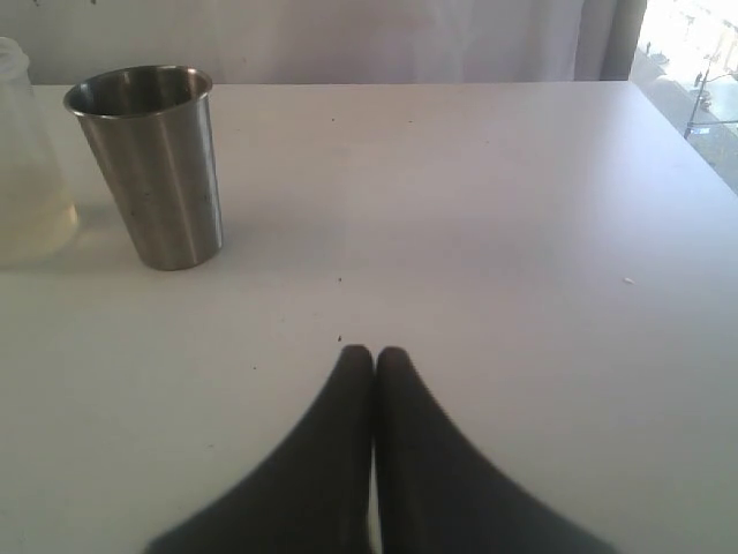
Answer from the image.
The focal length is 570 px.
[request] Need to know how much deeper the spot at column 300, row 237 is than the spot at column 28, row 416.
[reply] 13.6 centimeters
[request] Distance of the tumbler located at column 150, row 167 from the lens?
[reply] 35.0 centimeters
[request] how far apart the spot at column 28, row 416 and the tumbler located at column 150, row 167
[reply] 15.4 centimeters
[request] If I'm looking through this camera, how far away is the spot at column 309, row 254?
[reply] 42.5 centimeters
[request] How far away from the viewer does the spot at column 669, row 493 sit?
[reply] 26.2 centimeters
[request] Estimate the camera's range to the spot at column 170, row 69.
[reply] 38.7 centimeters
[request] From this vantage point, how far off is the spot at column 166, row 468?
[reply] 28.0 centimeters
